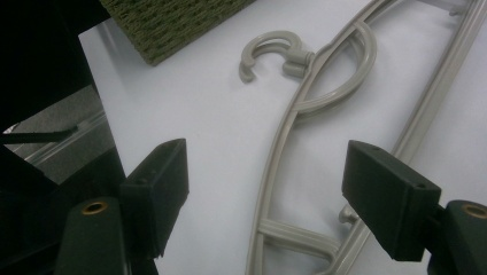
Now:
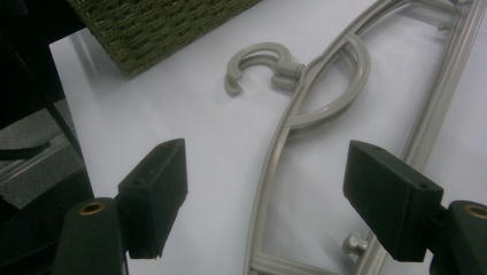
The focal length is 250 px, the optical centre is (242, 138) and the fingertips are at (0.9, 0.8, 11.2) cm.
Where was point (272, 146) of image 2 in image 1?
[279, 130]
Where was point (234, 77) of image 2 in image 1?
[248, 64]
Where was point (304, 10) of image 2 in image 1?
out of view
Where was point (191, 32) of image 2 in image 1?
[208, 21]
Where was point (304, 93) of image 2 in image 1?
[312, 79]
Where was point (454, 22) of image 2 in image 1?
[467, 6]
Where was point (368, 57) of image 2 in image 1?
[375, 45]
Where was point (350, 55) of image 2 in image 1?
[359, 42]
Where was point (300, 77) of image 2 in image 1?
[309, 64]
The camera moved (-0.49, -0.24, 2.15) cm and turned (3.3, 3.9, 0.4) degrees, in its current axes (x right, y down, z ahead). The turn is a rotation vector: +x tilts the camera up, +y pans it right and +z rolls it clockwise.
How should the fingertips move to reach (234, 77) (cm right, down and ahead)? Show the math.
Match in image 1: (248, 64)
Lens distortion: small
Without the rotation = (248, 64) rotated by (-3.3, -3.9, -0.4) degrees = (231, 79)
Shift in x = 231 - 234 = -3 px, too small to triangulate
Estimated depth ≈ 24.2 cm
Right of the camera = (x - centre x) * depth / focal length = (234 - 242) * 24.2 / 250 = -0.8 cm
Down from the camera = (y - centre y) * depth / focal length = (77 - 138) * 24.2 / 250 = -5.9 cm
From the fingertips = (right, down, depth) - fingertips = (-0.8, -5.9, 24.2) - (0.9, 0.8, 11.2) = (-1.7, -6.7, 13.0) cm
Between the fingers? no
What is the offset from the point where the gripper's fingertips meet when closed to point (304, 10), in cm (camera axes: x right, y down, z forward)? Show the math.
Match in image 1: out of view, so can't triangulate
Estimated depth ≈ 31.0 cm
Right of the camera ≈ 7.8 cm
Down from the camera ≈ -16.0 cm
From the fingertips = (right, down, depth) - fingertips = (7.8, -16.0, 31.0) - (0.9, 0.8, 11.2) = (6.9, -16.8, 19.8) cm
Between the fingers? no
